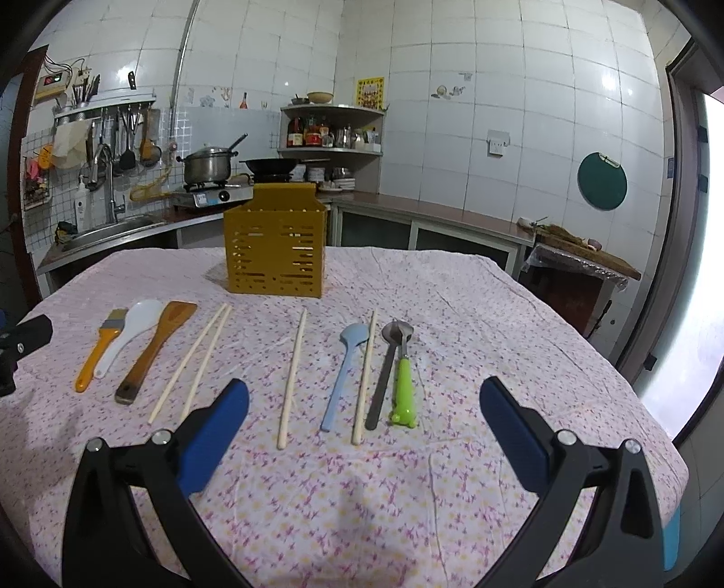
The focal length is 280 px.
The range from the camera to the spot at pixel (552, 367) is 287 millimeters.
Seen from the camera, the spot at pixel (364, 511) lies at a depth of 145 millimeters.
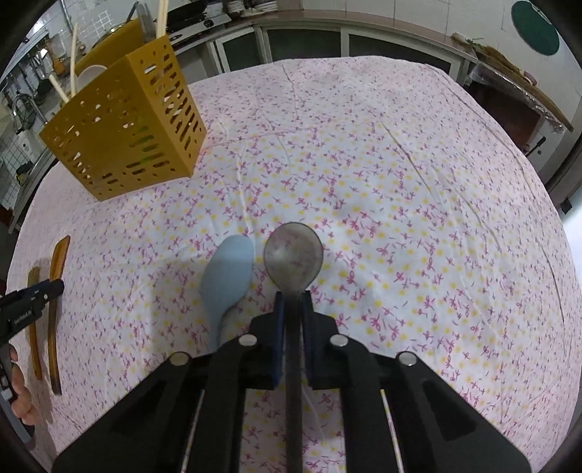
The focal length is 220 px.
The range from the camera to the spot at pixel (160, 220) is 170 millimeters.
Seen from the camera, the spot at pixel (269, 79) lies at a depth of 265 millimeters.
